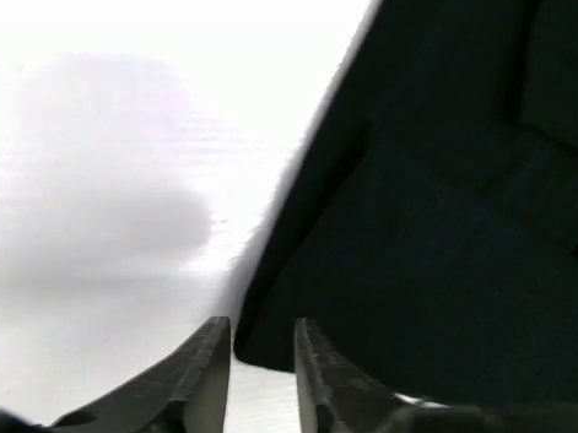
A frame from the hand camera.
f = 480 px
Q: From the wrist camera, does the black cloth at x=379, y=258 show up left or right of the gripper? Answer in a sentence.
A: Measured against the claw, the black cloth at x=379, y=258 lies right.
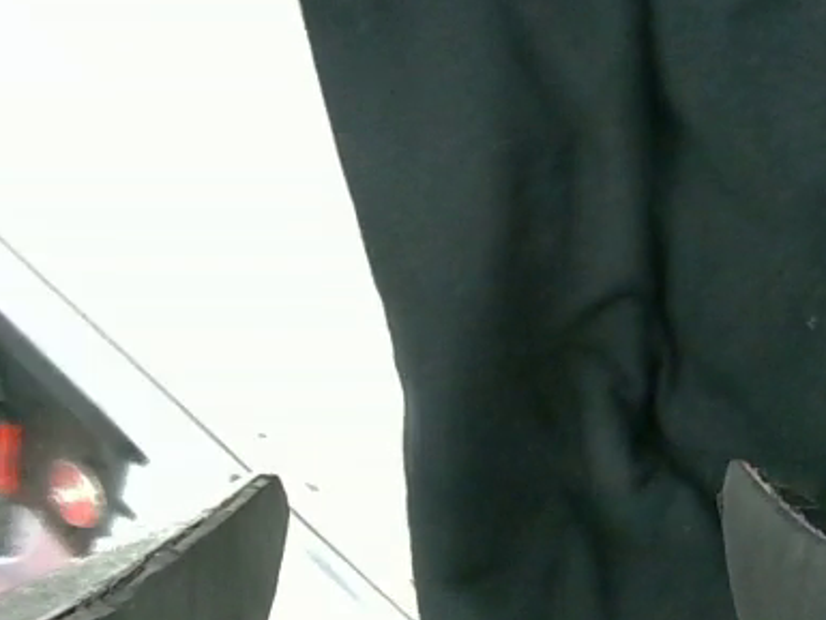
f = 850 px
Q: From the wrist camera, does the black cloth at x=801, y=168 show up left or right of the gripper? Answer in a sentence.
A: Measured against the claw, the black cloth at x=801, y=168 lies right.
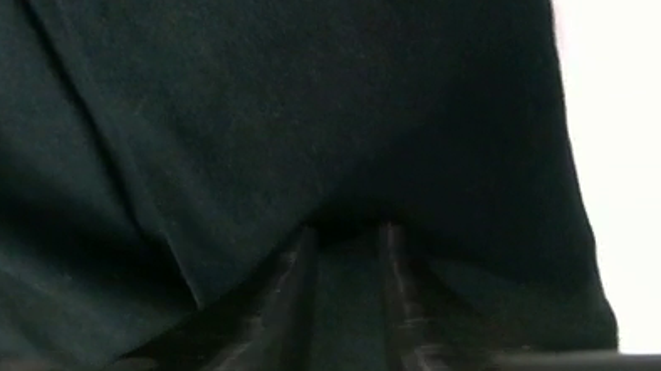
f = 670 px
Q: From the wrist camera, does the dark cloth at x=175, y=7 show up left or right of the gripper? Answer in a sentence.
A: Measured against the claw, the dark cloth at x=175, y=7 lies left.
